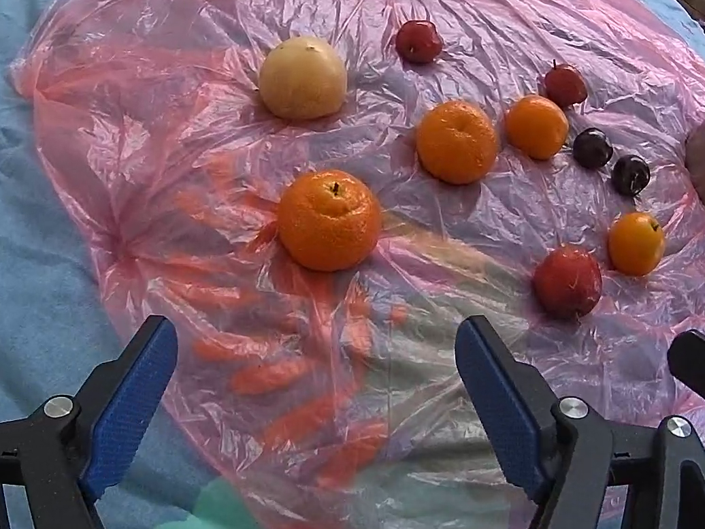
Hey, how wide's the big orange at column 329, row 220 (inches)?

About 1.8in

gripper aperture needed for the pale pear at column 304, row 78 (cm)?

About 5.0cm

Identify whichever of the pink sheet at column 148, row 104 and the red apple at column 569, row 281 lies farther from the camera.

The pink sheet

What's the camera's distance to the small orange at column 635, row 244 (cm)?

About 18.4cm

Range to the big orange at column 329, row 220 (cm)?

About 16.7cm

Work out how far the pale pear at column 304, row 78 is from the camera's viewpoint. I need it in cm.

About 21.8cm

